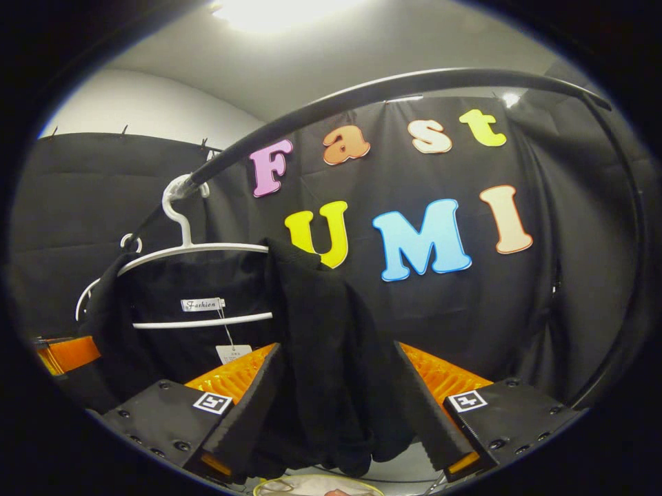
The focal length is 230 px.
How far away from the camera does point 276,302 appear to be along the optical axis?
21.5cm

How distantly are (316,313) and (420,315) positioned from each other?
63.2cm

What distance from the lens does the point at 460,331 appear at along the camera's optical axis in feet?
2.110

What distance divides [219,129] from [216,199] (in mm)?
1806

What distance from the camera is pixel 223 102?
1888 millimetres

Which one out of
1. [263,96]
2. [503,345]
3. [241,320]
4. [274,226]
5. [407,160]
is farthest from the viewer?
[263,96]

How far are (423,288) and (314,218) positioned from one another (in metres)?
0.563

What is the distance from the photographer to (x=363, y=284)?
82.1 cm

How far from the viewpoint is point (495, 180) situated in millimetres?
679

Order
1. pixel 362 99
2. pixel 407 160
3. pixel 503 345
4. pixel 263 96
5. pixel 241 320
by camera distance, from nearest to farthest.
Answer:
pixel 362 99 < pixel 241 320 < pixel 503 345 < pixel 407 160 < pixel 263 96

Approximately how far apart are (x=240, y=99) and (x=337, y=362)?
2976 millimetres

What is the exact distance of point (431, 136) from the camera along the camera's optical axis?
0.816 meters

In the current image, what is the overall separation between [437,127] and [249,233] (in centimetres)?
110.6

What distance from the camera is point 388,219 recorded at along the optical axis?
32.66 inches

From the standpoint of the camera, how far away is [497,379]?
1.961ft

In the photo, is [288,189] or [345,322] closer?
[345,322]

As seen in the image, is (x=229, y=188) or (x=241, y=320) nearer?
(x=241, y=320)

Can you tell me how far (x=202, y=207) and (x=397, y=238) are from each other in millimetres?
1068

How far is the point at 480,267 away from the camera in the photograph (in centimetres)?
65.7

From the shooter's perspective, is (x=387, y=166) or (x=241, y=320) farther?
(x=387, y=166)

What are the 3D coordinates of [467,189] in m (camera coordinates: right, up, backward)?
(0.534, 0.265, -0.724)

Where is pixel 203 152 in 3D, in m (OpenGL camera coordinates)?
(-0.816, 0.697, -1.119)

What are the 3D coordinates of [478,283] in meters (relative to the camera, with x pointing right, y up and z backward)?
(0.526, -0.140, -0.650)
